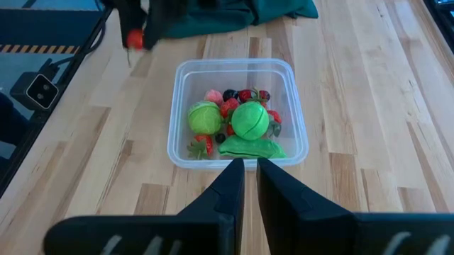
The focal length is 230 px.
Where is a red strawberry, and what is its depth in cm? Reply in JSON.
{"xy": [229, 105], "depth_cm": 34.0}
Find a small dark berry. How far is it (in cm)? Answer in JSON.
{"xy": [220, 137], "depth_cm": 34.0}
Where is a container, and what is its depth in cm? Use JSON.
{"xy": [265, 74], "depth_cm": 41.9}
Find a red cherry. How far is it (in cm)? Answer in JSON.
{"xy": [136, 35], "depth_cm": 26.7}
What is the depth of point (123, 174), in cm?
32.4
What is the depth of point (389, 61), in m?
0.441
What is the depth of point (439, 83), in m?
0.413
